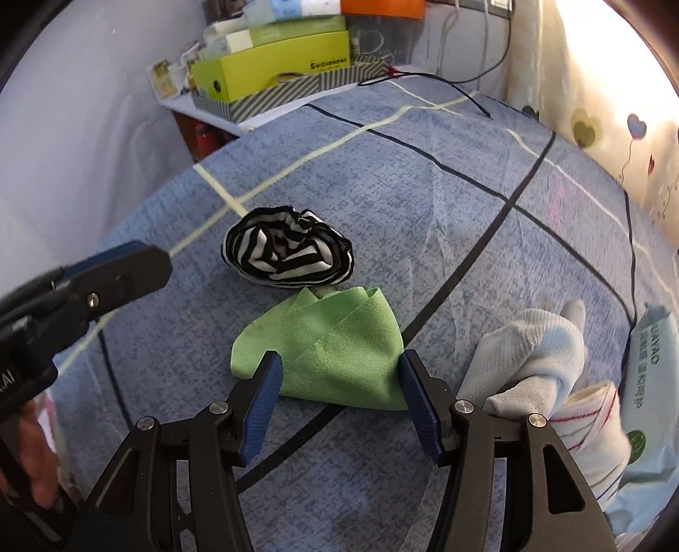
Could you estimate how far the blue bed located at (425, 191) is from the camera, in mm? Use a full sentence.
The blue bed located at (425, 191) appears at a camera distance of 184 mm.
Straight-line distance, the blue bed located at (425, 191) to pixel (347, 446), in mm? Use a full sentence.
The estimated distance from pixel (347, 446) to the blue bed located at (425, 191) is 179 mm.
Which is nearest the camera out of the pale socks located at (531, 357) and the green cloth located at (335, 353)? Use a full sentence.
Of the two, the pale socks located at (531, 357) and the green cloth located at (335, 353), the one nearest the camera is the pale socks.
Distance of pixel (347, 446) from the lens, in mm? Use a full sentence.
The camera depth at pixel (347, 446) is 108 mm.
Work out which of pixel (223, 177) and pixel (115, 328) is closer to the camera. Use a full sentence.
Looking at pixel (223, 177) and pixel (115, 328), what sits nearer the lens is pixel (115, 328).
Say how far pixel (397, 168) is from the pale socks located at (531, 357). In mm, please. Use a full sentence.
The straight-line distance between pixel (397, 168) and the pale socks located at (531, 357) is 176 mm.
How far would I have to move to get from the green cloth located at (335, 353) to pixel (358, 505) in a straight line, in mm? Use a full sentence.
Measured point to point, the green cloth located at (335, 353) and pixel (358, 505) are 78 mm apart.
